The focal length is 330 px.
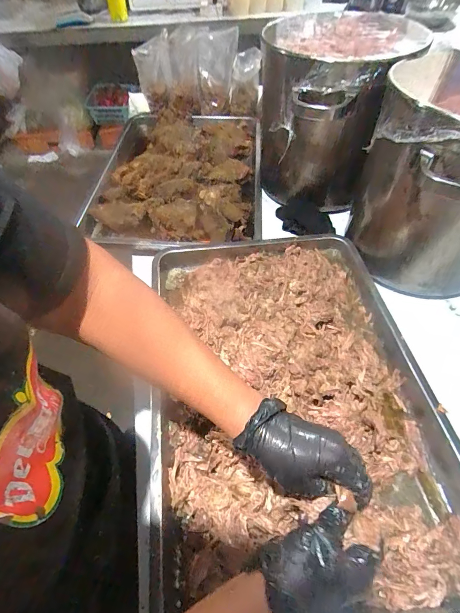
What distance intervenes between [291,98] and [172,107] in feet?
1.670

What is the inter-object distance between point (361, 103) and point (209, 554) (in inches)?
26.70

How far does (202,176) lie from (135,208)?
0.211 metres

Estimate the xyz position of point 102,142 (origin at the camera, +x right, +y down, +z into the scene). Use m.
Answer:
(-0.893, -1.135, 2.343)

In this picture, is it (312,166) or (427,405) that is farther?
(312,166)

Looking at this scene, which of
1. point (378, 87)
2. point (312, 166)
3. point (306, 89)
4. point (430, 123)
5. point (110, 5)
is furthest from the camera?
point (110, 5)

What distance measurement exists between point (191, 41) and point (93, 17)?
1.574 metres

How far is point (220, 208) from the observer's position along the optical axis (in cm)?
70.6

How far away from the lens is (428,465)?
1.401 feet

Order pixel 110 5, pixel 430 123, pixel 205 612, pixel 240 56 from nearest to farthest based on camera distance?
pixel 205 612, pixel 430 123, pixel 240 56, pixel 110 5

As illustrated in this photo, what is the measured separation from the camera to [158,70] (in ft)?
3.112

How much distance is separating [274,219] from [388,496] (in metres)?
0.676

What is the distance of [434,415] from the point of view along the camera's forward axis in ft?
1.451

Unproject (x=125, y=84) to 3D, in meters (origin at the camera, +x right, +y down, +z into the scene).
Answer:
(-0.705, -1.477, 2.270)

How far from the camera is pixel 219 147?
929 mm

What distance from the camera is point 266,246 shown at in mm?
659

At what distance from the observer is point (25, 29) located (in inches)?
80.99

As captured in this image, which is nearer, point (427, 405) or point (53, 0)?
point (427, 405)

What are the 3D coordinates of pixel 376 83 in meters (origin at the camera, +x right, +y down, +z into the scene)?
(0.231, -0.350, 0.543)

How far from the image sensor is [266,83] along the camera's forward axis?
2.106 ft

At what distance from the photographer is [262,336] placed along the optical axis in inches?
19.31

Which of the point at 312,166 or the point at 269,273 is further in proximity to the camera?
the point at 312,166

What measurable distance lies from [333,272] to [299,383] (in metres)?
0.276
